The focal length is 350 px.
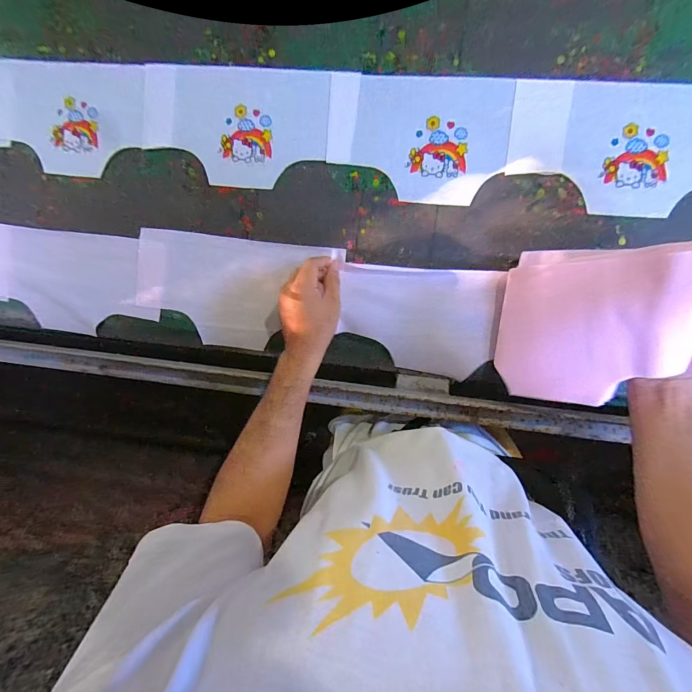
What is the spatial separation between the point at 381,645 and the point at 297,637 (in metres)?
0.05

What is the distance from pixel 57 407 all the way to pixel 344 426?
3.195 ft

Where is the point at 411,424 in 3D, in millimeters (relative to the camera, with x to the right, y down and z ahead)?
(109, 130, 571)

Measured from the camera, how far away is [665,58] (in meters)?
0.44

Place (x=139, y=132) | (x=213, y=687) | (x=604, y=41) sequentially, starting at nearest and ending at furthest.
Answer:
(x=213, y=687)
(x=604, y=41)
(x=139, y=132)

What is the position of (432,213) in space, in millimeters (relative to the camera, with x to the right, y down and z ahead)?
(122, -188, 490)

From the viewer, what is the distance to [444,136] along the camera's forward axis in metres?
0.48

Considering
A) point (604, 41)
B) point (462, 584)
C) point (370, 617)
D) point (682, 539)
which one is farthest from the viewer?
point (604, 41)

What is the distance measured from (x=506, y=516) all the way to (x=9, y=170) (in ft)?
2.82

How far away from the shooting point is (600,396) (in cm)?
39.5

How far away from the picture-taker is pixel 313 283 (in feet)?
1.47

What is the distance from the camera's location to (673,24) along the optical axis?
43.2 centimetres

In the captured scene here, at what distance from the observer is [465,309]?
488 millimetres

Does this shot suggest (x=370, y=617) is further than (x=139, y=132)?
No

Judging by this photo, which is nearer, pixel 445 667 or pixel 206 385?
pixel 445 667

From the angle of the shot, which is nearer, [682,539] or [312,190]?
[682,539]

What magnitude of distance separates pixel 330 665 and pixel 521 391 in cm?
38.4

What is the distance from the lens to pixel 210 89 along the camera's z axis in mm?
505

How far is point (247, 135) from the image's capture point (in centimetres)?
51.2

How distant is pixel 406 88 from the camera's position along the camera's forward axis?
1.573 feet

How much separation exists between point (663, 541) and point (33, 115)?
3.325 feet

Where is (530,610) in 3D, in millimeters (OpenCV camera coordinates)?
(118, 170, 221)

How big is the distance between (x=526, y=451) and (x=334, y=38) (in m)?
0.75
